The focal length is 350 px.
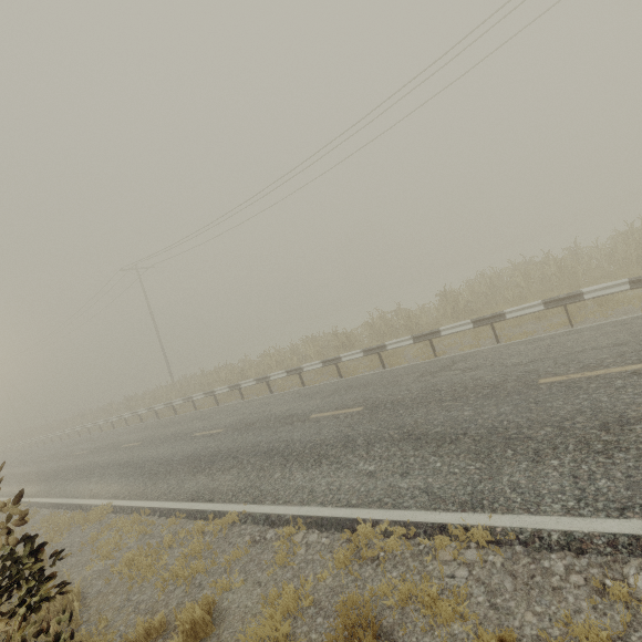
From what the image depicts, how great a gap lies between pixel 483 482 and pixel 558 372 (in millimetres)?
3443

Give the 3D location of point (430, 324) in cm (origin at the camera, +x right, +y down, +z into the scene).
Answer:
(503, 21, 1625)

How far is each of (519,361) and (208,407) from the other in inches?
628

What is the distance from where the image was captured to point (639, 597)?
295 cm

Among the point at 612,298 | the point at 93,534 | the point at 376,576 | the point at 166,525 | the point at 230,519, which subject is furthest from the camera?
the point at 612,298

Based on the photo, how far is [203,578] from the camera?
5442 millimetres

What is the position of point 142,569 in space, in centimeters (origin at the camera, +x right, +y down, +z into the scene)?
(-306, 428, 618)

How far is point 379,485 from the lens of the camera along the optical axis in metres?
5.67

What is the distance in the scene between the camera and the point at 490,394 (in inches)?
279

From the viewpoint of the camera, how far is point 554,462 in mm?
4592

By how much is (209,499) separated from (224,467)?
138 centimetres

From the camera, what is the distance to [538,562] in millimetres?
3545

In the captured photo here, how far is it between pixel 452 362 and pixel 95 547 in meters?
9.86

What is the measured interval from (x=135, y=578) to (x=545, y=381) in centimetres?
813

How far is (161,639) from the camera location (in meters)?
4.58

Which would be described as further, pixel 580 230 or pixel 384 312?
pixel 580 230

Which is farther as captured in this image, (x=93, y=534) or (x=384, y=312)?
(x=384, y=312)

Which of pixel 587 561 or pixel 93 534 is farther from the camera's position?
pixel 93 534

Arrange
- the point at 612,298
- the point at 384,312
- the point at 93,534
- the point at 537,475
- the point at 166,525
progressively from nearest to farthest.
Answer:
the point at 537,475 < the point at 166,525 < the point at 93,534 < the point at 612,298 < the point at 384,312

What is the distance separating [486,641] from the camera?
2894mm

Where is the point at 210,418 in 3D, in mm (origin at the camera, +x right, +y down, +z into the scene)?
(-4721, 4234, 15343)
